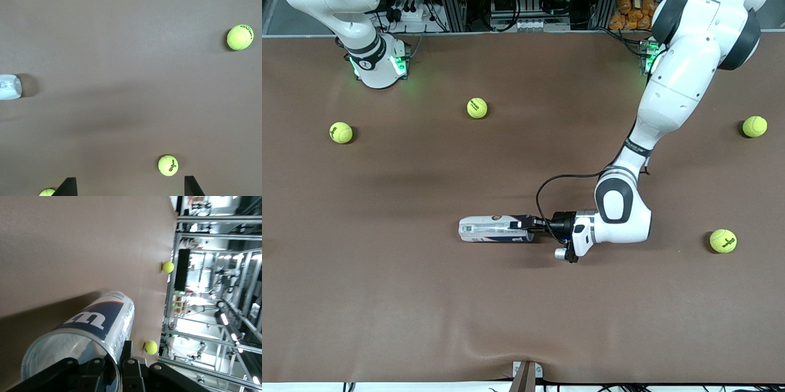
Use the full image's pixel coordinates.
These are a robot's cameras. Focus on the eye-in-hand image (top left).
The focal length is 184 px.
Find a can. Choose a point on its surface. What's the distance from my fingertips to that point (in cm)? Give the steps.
Where the fingertips would meet: pixel (131, 179), depth ≈ 16.4 cm
Can: pixel (4, 87), depth ≈ 52.3 cm
Forward = object depth - fingertip depth = 52.3 - 16.4 = 35.9 cm
Right of the fingertips ≈ -38.9 cm
Down from the fingertips ≈ -13.4 cm
Total distance = √(forward² + right² + down²) = √(35.9² + (-38.9)² + (-13.4)²) = 54.6 cm
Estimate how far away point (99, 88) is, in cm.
58.6
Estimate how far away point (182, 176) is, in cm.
67.9
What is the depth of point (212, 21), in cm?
52.7
